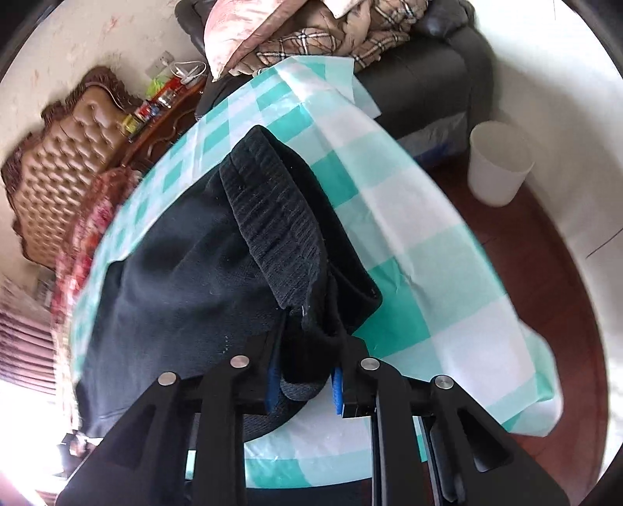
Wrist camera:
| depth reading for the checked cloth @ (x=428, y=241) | 0.143 m |
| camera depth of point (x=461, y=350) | 0.114 m |
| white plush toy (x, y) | no white plush toy in view |
